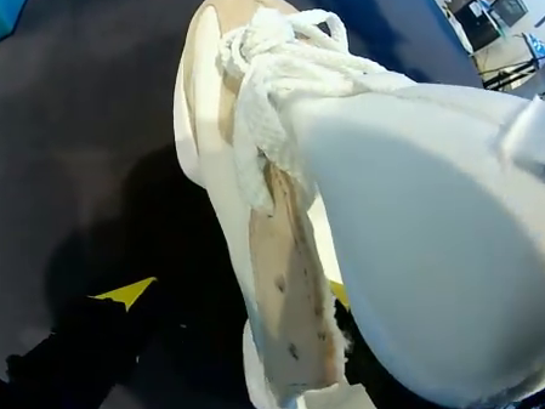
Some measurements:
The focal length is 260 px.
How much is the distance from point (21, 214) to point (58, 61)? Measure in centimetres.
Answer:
12.1 cm
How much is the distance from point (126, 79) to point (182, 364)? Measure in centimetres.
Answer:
19.7 cm
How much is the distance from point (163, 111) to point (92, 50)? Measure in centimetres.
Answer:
8.5 cm
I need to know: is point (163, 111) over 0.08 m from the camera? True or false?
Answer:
true
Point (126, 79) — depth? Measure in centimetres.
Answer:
14.0 cm
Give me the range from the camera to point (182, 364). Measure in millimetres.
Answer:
137 mm
